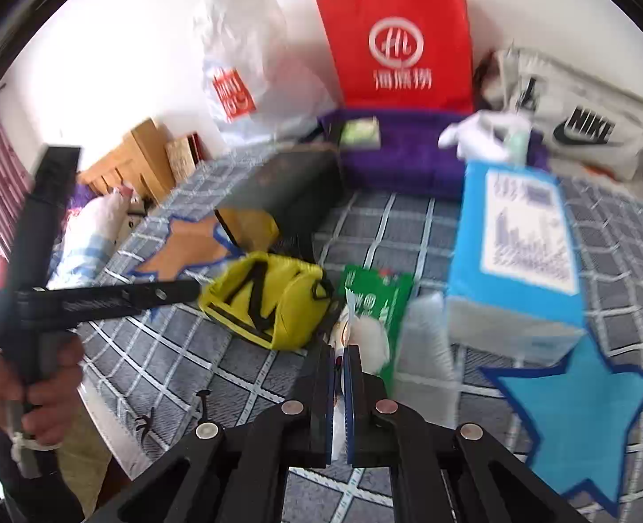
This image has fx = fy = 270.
Prompt: What depth would a depth sensor at the camera report for the green packet at [376, 301]?
Response: roughly 18.7 centimeters

Prompt: Measure how much further back point [373, 207] is relative to point [486, 404].
Response: roughly 15.4 centimeters

Prompt: Which is further into the scene, point [427, 346] or point [504, 281]?
Response: point [427, 346]

Prompt: What distance separates point [278, 176] from the camera?
Response: roughly 24.5 centimeters

Prompt: From the camera's viewpoint, is point [473, 314] closer in than point [463, 350]? Yes or no?
Response: yes

Prompt: How far is the green packet at [376, 301] away from point [504, 281]?
Response: roughly 9.0 centimeters

